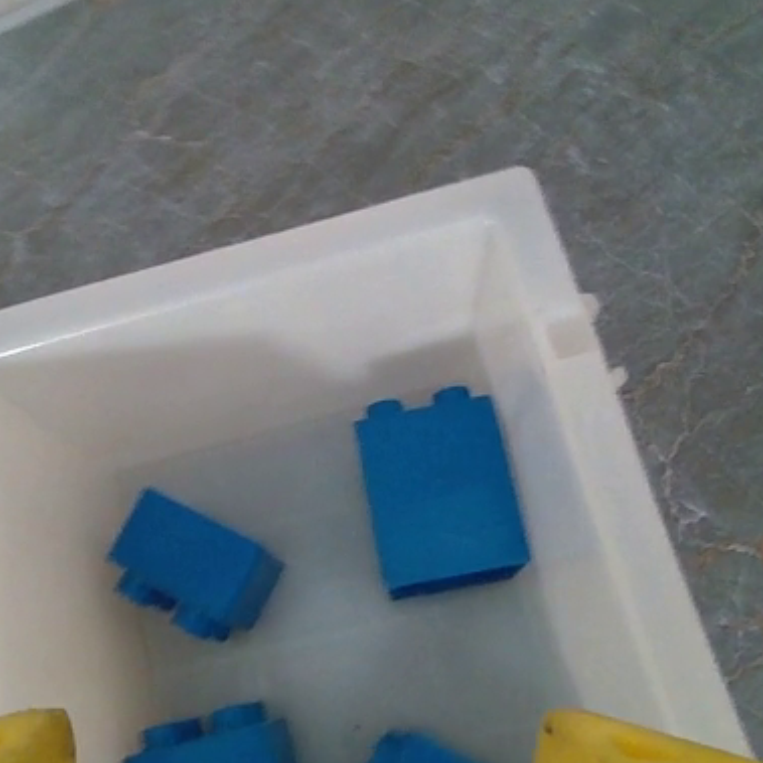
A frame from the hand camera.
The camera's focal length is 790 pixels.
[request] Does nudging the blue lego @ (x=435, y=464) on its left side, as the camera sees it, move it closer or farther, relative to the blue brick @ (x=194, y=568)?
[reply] farther
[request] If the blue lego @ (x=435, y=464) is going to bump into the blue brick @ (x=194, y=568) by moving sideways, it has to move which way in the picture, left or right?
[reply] left
